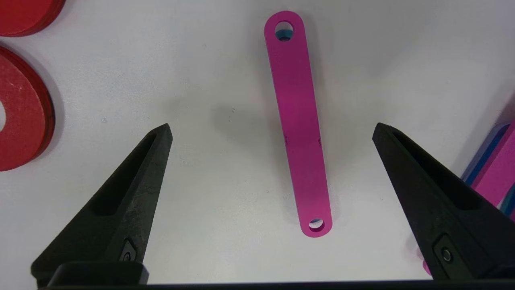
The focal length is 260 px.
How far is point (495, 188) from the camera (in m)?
0.153
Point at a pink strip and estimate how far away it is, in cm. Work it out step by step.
Position in the image: (298, 124)
Opposite edges: (282, 127), (318, 120)
Apparent size = sqrt((318 - 282)**2 + (127 - 120)**2) = 37 px
Physical size ~ 2.0 cm
Depth = focal length * physical size / apparent size = 260 * 2.0 / 37 = 14.1 cm
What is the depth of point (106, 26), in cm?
13.4
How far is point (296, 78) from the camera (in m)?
0.135
